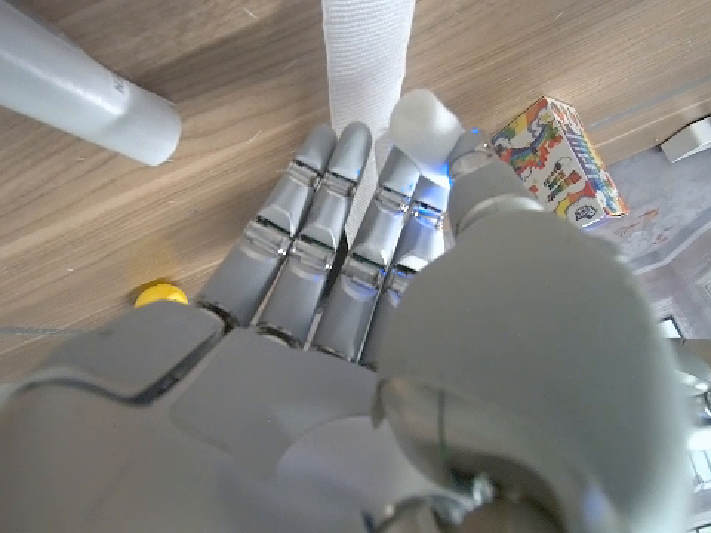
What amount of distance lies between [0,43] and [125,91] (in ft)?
0.137

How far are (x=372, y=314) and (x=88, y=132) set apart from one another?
147 millimetres

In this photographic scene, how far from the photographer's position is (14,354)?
0.421m

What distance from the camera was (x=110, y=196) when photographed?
228 millimetres

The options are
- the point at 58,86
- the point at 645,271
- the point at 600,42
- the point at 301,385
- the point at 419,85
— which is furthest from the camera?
the point at 645,271

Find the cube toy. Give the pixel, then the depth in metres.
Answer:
[553,156], 0.336 metres

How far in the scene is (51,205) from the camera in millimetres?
214

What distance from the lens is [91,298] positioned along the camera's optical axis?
1.181 ft

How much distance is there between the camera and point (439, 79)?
0.252 m

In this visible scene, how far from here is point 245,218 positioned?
0.330 meters

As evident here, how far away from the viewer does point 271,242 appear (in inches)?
4.08

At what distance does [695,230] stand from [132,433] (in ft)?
3.241

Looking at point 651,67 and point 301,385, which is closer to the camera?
point 301,385

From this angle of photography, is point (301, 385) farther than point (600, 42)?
No

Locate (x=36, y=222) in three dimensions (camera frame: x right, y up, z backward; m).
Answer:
(-0.223, 0.028, -0.224)

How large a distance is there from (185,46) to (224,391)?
0.165 metres

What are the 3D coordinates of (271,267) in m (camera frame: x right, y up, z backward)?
(-0.026, 0.000, -0.101)

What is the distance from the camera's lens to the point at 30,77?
12.0 centimetres
